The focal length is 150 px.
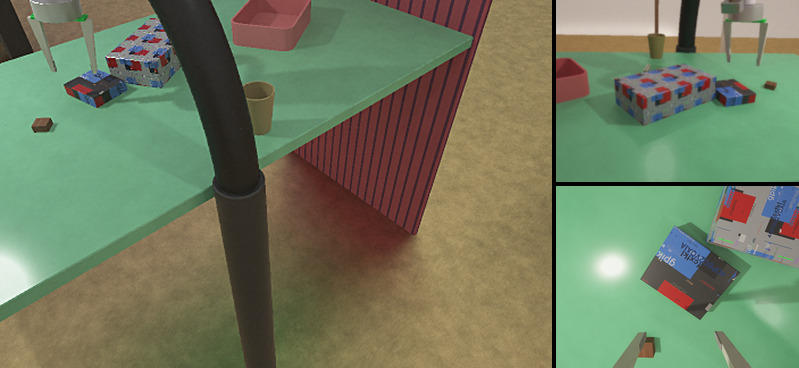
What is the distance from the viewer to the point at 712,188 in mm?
193

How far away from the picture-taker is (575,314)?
25.9cm

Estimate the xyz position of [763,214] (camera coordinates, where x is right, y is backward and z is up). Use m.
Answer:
(0.081, -0.136, 0.058)

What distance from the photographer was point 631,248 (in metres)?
0.22

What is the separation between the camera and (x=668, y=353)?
25.9cm

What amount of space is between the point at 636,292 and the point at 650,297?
0.078ft

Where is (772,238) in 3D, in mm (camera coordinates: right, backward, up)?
(92, -140, 38)

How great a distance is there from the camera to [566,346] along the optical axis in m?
0.28

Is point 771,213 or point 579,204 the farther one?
point 579,204

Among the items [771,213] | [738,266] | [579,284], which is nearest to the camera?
[771,213]

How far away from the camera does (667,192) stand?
0.652 ft

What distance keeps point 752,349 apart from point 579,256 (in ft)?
1.06

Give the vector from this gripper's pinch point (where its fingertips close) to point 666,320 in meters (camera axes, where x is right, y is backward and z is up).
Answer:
(-0.022, -0.088, -0.012)

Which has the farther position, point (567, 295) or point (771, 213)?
point (567, 295)

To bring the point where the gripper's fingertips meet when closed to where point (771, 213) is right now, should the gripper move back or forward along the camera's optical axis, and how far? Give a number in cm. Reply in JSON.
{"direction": "back", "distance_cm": 2.1}

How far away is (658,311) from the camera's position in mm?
242

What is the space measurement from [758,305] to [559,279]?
0.33m

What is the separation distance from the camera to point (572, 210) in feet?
0.71

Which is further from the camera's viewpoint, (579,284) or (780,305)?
(579,284)

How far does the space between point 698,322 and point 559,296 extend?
244mm

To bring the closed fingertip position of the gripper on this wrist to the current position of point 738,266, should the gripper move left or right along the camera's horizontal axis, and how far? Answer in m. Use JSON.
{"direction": "right", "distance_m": 0.086}

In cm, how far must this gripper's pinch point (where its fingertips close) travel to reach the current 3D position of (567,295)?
21.8

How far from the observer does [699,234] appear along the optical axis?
0.21 meters

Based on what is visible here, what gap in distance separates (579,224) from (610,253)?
0.06 metres

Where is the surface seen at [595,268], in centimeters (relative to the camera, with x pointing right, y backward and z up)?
(-13.3, -23.5, 1.3)

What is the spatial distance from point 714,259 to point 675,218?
0.266ft

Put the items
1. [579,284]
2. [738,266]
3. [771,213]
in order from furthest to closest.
[579,284], [738,266], [771,213]
